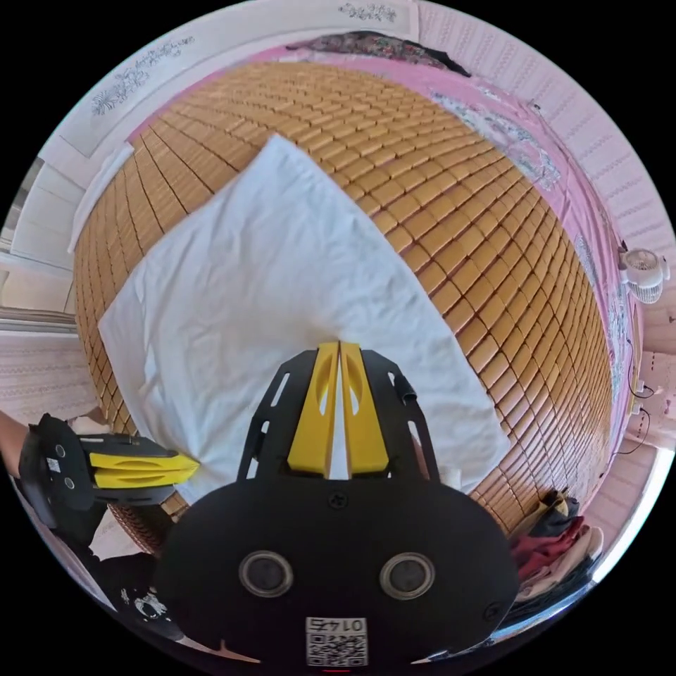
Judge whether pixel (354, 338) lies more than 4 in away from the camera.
Yes.
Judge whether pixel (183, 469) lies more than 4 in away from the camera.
Yes.
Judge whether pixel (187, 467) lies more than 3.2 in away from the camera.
Yes.
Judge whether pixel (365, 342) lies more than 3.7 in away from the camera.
Yes.
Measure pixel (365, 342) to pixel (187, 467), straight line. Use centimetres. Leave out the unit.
24
